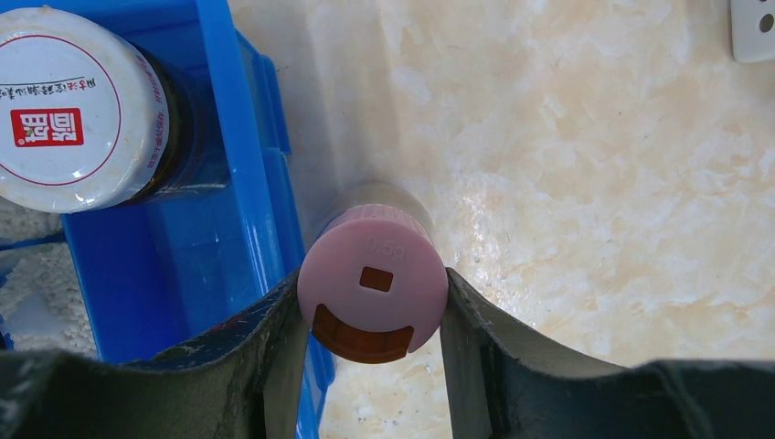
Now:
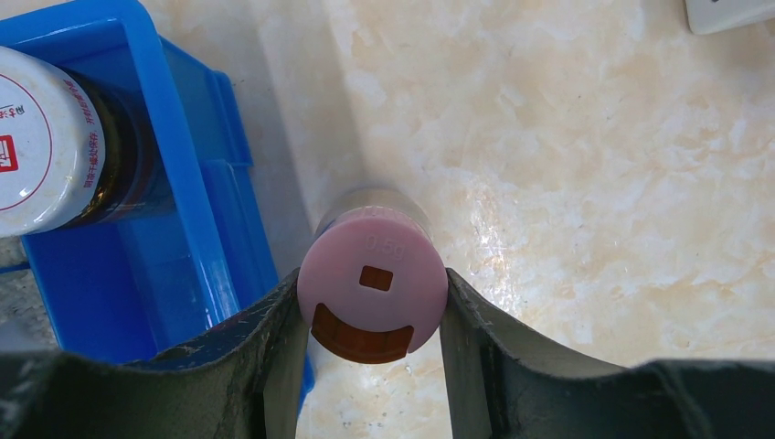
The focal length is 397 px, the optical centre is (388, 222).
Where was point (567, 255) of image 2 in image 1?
[594, 268]
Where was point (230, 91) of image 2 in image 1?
[274, 76]
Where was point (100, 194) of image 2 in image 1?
[156, 175]
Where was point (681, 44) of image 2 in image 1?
[723, 70]
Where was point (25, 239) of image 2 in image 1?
[66, 216]
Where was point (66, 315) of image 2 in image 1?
[98, 295]
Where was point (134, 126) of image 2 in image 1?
[192, 107]
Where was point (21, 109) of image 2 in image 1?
[92, 82]
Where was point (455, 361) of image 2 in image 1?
on the gripper
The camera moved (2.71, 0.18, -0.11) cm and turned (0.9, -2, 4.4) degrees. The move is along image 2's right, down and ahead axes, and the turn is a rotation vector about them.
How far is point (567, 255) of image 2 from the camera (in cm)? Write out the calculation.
Same point in image 1: (594, 268)
Lens distortion: small
With the camera's turn undone = (594, 268) rotated by (-0.9, 2, -4.4) degrees = (616, 258)
Disparity in x = 616 - 567 = 49 px
Pixels from centre = 616 - 388 = 228 px
Depth = (focal length · move right - pixels from centre · move ahead) / disparity = (397 · 2.71 - 228 · (-0.11)) / 49 = (1075.87 - (-25.08)) / 49 = 1100.95 / 49 = 22.5 cm
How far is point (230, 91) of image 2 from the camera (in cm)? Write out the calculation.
Same point in image 1: (274, 76)
Lens distortion: small
With the camera's turn undone = (274, 76) rotated by (-0.9, 2, -4.4) degrees = (279, 93)
Disparity in x = 279 - 230 = 49 px
Pixels from centre = 279 - 388 = -109 px
Depth = (focal length · move right - pixels from centre · move ahead) / disparity = (397 · 2.71 - (-109) · (-0.11)) / 49 = (1075.87 - 11.99) / 49 = 1063.88 / 49 = 21.7 cm
